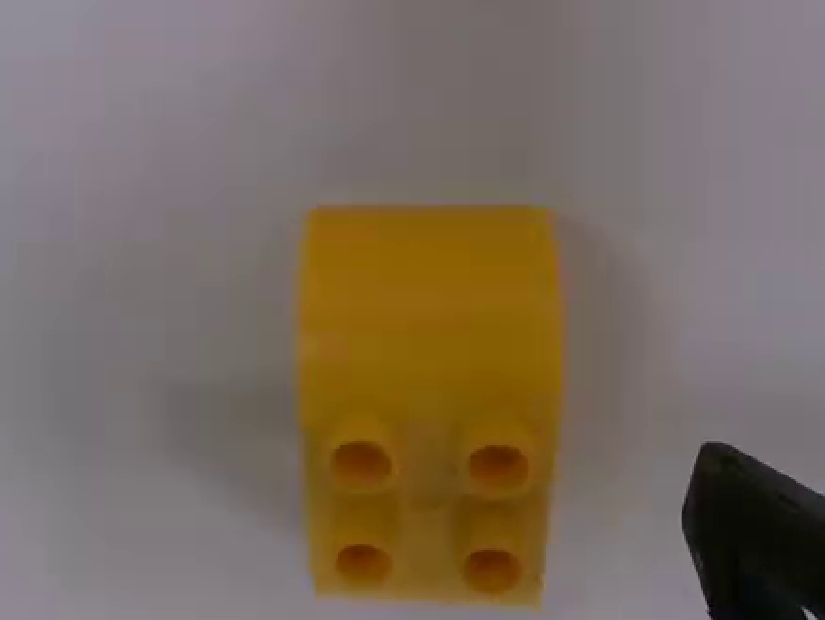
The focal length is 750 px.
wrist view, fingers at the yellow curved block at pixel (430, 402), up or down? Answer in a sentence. It has to go up to point at the yellow curved block at pixel (430, 402).
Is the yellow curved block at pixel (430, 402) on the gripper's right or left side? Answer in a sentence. I'm going with right.
